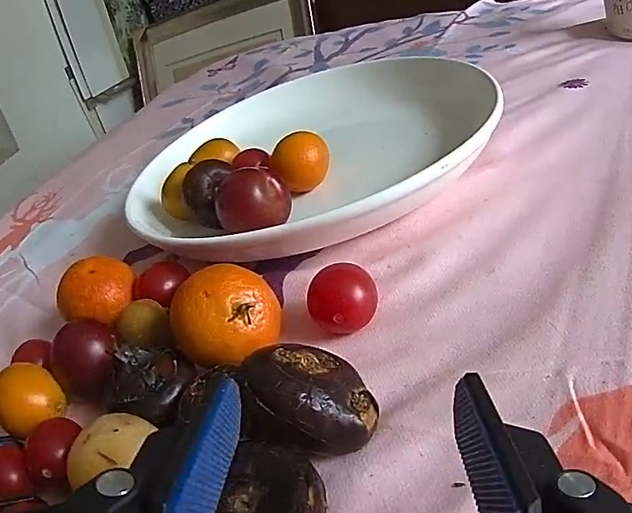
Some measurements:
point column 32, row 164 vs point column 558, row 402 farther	point column 32, row 164
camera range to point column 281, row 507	0.131m
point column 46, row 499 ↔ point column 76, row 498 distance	0.135m
